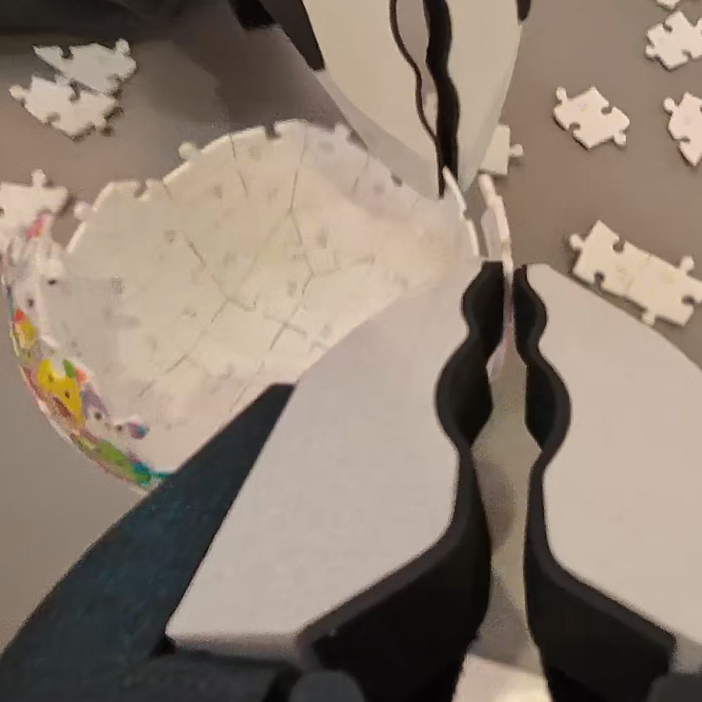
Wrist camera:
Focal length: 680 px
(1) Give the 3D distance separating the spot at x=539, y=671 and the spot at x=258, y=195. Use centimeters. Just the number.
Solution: 19.4
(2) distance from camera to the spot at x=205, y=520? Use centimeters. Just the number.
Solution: 8.1
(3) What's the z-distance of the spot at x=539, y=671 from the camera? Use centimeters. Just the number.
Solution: 23.2
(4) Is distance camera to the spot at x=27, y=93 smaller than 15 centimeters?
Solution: No
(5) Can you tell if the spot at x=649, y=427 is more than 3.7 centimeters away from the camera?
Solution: Yes
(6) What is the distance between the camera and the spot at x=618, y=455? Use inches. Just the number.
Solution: 3.1
